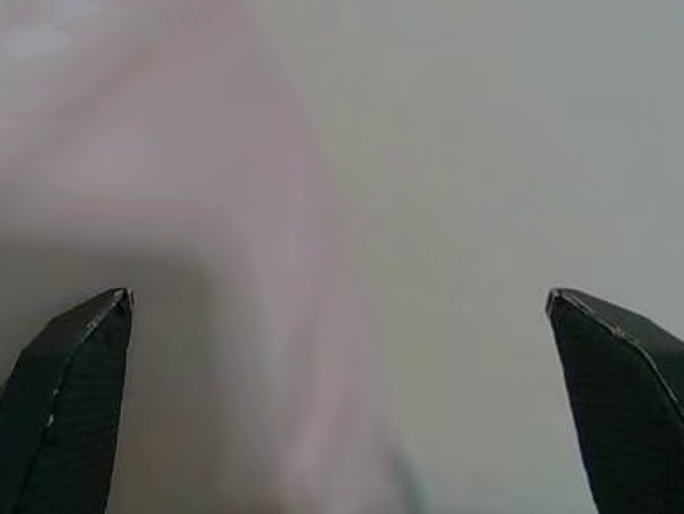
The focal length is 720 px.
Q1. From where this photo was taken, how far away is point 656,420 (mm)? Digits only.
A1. 86

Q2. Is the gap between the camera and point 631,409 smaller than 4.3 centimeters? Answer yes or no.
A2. no

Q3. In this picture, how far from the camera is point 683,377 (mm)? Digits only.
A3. 87

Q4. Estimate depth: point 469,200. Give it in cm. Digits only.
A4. 25.9

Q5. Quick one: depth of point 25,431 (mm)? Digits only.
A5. 75

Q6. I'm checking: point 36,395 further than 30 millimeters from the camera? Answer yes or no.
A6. yes

